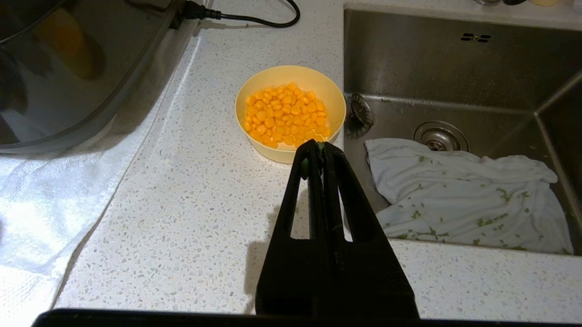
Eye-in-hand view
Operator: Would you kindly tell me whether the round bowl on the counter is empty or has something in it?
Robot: Holding many small yellow-orange pieces
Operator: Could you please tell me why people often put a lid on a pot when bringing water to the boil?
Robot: A lid keeps heat in, so the water boils sooner and less energy is used.
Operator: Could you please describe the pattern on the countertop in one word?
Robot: Speckled
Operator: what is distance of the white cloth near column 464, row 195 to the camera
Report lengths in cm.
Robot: It's about 54.1 centimeters away.
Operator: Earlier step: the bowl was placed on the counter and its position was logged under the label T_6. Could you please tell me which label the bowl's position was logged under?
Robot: The bowl's position was logged under the label T_6.
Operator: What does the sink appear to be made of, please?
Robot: Stainless steel
